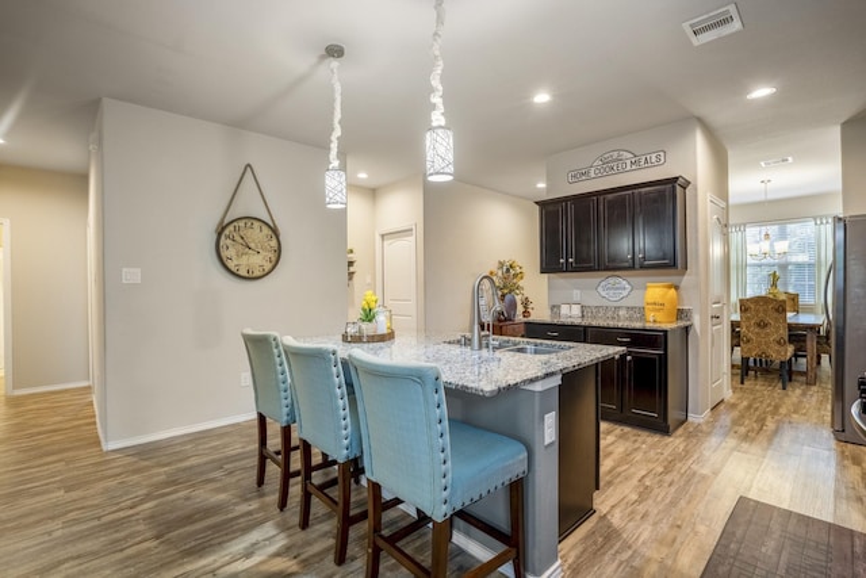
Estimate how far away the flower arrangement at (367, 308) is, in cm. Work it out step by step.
Edges: (372, 290), (365, 322)
Physical size ≈ 21.1 cm
Size in pixels = √((372 − 365)² + (322 − 290)²) = 33 px
Focal length ≈ 430 px
Distance = focal length × physical size / size in pixels = 430 × 21.1 / 33 = 274.9 cm
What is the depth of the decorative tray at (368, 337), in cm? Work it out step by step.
Edges: (341, 338), (394, 336)
Physical size ≈ 33.4 cm
Size in pixels = √((394 − 341)² + (338 − 336)²) = 53 px
Distance = focal length × physical size / size in pixels = 430 × 33.4 / 53 = 271.0 cm
